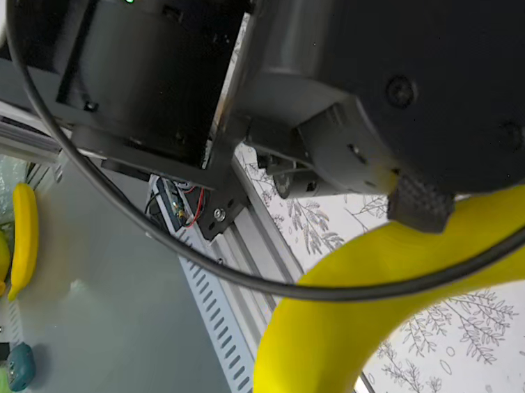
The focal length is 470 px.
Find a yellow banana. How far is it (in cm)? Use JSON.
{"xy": [23, 196], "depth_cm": 76.7}
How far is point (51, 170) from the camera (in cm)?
80.7
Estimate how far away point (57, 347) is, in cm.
66.0
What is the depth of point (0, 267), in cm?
75.2
